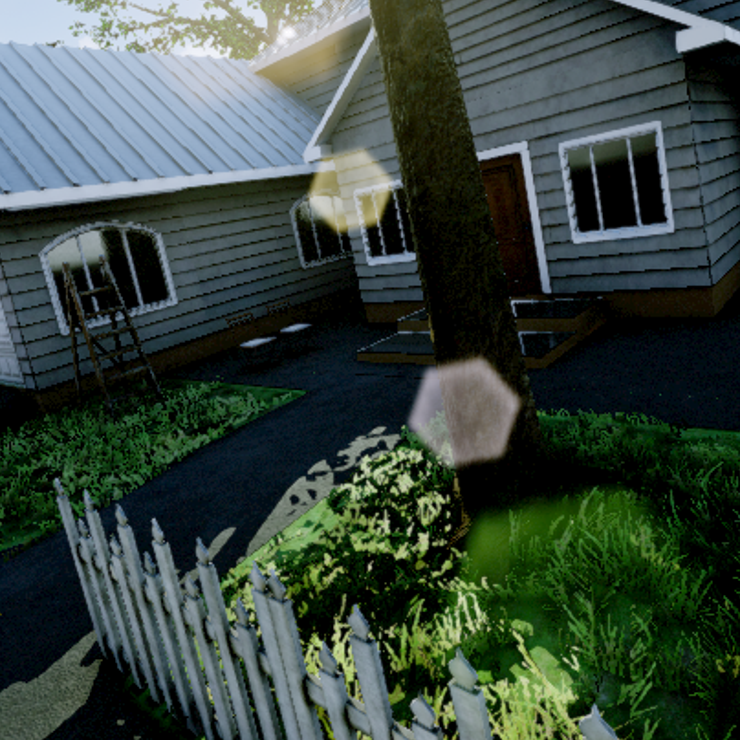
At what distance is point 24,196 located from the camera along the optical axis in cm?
844

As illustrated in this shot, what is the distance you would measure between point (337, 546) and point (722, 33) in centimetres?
642

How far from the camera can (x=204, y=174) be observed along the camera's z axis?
34.2 ft

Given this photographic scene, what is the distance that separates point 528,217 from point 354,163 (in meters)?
3.49

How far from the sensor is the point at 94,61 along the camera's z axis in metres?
11.8

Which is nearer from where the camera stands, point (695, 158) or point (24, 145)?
point (695, 158)

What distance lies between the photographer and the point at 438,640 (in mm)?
3293

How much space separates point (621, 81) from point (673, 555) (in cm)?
596

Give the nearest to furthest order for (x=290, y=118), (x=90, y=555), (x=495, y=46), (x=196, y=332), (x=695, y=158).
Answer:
(x=90, y=555), (x=695, y=158), (x=495, y=46), (x=196, y=332), (x=290, y=118)

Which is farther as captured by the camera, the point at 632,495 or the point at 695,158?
the point at 695,158

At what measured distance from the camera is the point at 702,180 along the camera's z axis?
21.9 ft

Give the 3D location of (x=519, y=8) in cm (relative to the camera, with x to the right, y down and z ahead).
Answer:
(203, -492, 725)

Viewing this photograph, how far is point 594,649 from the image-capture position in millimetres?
2880

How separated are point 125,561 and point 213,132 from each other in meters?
10.4

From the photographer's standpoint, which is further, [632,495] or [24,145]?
[24,145]

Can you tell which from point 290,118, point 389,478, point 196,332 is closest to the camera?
point 389,478

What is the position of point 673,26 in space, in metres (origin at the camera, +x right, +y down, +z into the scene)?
(3.56, -4.02, 6.19)

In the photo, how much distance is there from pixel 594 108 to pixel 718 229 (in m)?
2.27

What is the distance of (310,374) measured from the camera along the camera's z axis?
8636mm

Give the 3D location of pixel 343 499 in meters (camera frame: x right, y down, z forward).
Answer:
(-0.20, 0.99, 4.91)

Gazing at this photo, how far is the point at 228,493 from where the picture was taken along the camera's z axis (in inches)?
216

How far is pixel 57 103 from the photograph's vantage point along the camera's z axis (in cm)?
1025

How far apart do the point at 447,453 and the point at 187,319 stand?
7.18 metres
